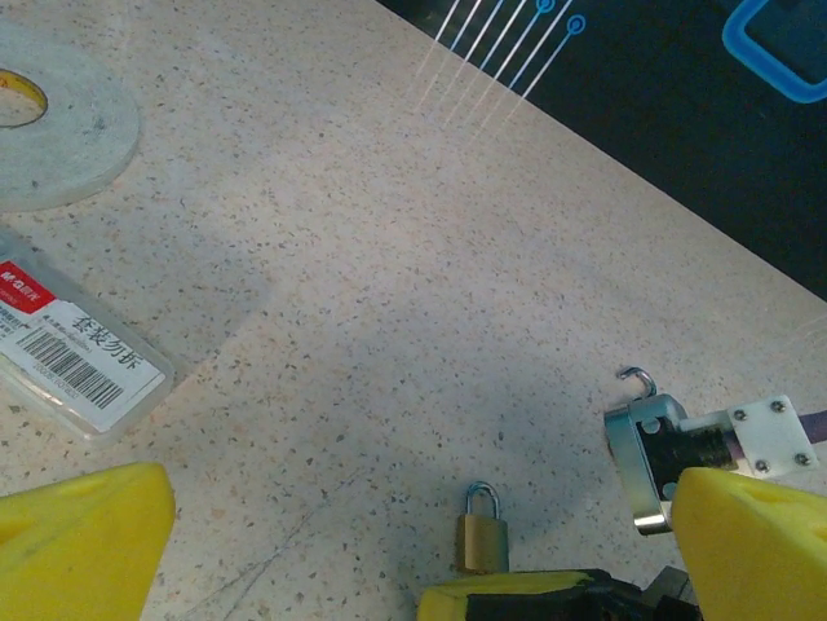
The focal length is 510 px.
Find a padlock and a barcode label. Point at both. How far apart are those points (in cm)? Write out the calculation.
Padlock: at (481, 536), depth ≈ 23.3 cm
Barcode label: at (71, 364), depth ≈ 18.5 cm
Offset across the image ≈ 18.0 cm
Depth offset = 23.3 - 18.5 = 4.8 cm
Distance = √(offset across the image² + depth offset²) = √(18.0² + 4.8²) = 18.6 cm
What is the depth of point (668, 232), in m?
0.534
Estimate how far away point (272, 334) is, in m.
0.251
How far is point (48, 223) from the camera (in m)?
0.228
